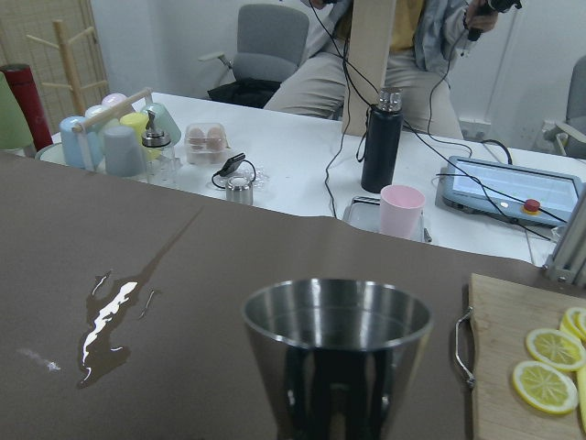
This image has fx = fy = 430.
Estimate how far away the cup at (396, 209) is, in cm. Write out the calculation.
Physical span ≈ 6.6 cm
Opposite edges: (380, 206), (419, 215)
Apparent span = √((419 − 380)² + (215 − 206)²) = 40 px
Distance from the camera = focal length × physical span ÷ apparent span = 430 × 6.6 ÷ 40 = 71.0 cm
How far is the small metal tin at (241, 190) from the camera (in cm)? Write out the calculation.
Physical span ≈ 5.2 cm
Opposite edges: (226, 190), (252, 190)
Apparent span = 252 − 226 = 26 px
Distance from the camera = focal length × physical span ÷ apparent span = 430 × 5.2 ÷ 26 = 86.0 cm
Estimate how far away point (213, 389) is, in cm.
43.5
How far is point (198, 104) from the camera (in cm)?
138.3
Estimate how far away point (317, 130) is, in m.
1.248
